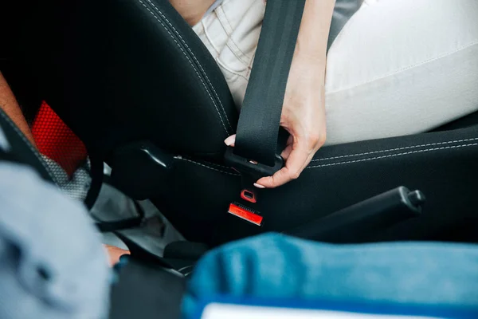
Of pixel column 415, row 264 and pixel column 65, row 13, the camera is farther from pixel column 65, row 13.
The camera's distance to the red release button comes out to 64.5 cm.
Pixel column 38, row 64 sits 60.8 cm from the camera.
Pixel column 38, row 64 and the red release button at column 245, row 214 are 25.4 cm apart.
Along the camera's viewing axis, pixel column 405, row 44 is 60.3 cm out.
